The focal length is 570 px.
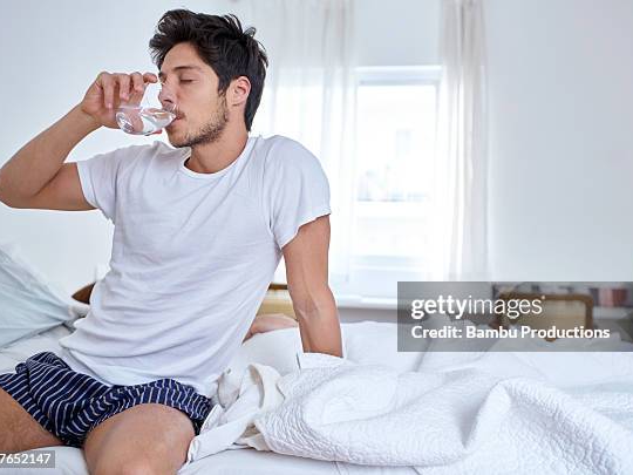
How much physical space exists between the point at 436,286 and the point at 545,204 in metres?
0.81

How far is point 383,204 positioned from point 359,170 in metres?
0.27

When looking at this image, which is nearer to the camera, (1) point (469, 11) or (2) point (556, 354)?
(2) point (556, 354)

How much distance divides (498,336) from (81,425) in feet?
3.41

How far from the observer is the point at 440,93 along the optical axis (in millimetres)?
3404

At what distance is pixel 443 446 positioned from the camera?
2.48 ft

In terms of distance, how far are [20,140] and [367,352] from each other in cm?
249

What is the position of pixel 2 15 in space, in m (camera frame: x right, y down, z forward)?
(-1.64, -1.16, 3.03)

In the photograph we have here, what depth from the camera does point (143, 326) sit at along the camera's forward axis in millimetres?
1154

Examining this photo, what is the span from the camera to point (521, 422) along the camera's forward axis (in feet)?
2.63

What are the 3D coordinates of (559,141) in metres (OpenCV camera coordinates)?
(1.44, -0.57, 3.32)

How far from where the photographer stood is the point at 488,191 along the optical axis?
3.34 meters

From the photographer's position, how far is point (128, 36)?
3.24 m

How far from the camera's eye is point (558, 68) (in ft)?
10.9

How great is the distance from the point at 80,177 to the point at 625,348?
4.66ft

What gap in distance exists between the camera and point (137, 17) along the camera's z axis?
10.7ft

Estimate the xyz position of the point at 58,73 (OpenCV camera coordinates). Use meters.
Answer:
(-1.41, -0.89, 3.14)

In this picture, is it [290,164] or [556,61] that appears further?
[556,61]

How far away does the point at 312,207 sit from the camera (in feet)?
3.82

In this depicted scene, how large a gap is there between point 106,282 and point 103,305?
65mm

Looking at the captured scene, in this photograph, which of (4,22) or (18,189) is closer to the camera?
(18,189)

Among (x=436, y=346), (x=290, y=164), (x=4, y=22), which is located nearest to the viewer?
(x=290, y=164)

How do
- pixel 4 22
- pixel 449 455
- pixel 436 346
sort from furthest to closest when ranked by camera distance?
1. pixel 4 22
2. pixel 436 346
3. pixel 449 455
